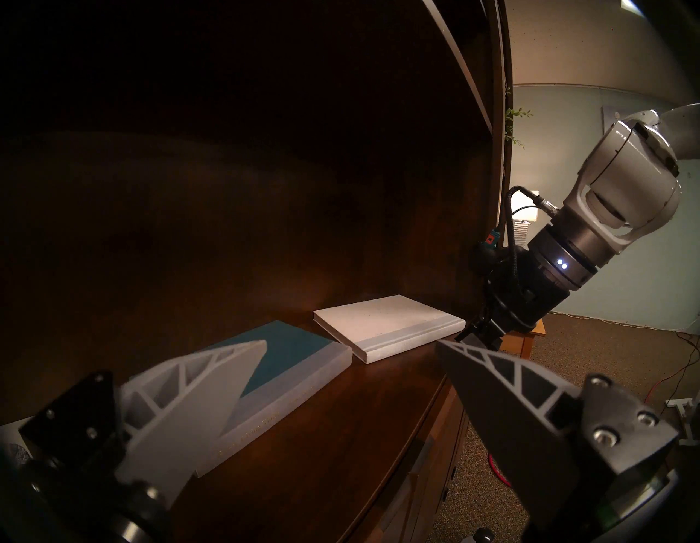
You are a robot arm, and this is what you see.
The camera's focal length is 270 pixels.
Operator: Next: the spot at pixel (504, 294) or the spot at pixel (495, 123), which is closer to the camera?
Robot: the spot at pixel (504, 294)
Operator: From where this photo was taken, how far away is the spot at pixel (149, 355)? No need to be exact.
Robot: 0.29 m
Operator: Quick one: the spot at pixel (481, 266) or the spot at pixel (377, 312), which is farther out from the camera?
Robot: the spot at pixel (377, 312)
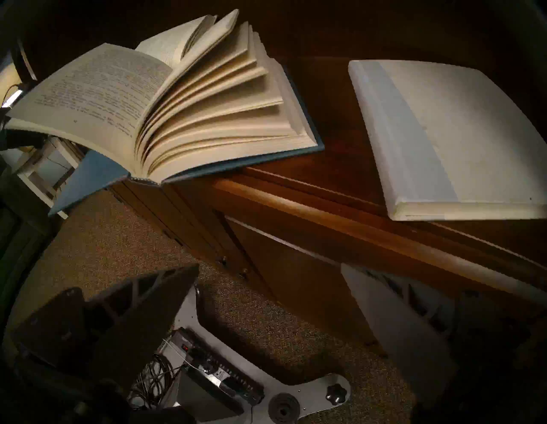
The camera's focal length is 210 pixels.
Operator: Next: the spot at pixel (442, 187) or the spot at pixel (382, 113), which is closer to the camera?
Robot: the spot at pixel (442, 187)
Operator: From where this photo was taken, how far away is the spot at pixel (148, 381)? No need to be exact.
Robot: 0.63 m
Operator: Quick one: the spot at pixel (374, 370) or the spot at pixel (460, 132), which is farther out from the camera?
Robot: the spot at pixel (374, 370)
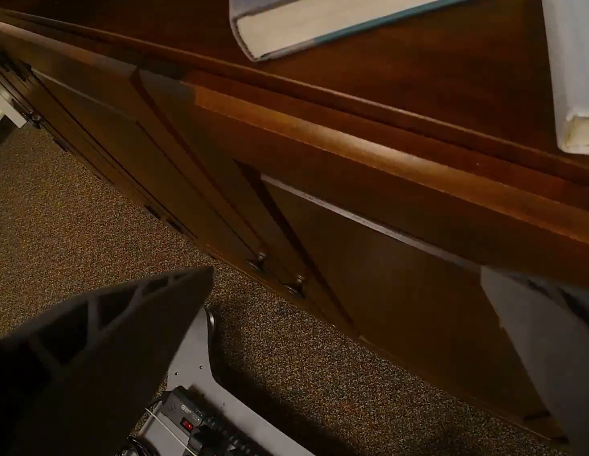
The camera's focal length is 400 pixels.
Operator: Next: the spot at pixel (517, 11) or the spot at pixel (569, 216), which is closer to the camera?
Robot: the spot at pixel (569, 216)
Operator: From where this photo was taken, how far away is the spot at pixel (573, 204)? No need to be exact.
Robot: 0.12 m
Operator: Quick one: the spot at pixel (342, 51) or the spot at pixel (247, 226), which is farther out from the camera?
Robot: the spot at pixel (247, 226)
